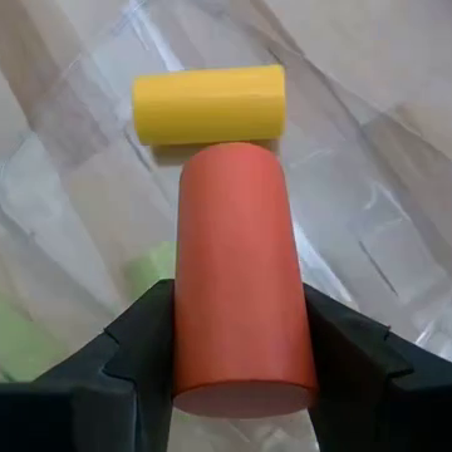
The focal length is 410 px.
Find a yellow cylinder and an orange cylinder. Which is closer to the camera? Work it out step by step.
Yellow cylinder: pixel (212, 106), depth ≈ 16.1 cm
Orange cylinder: pixel (244, 347), depth ≈ 7.6 cm
Compare the depths: 7.6 < 16.1
Answer: orange cylinder
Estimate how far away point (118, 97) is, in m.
0.202
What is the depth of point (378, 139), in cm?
18.4
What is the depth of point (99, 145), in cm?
19.9
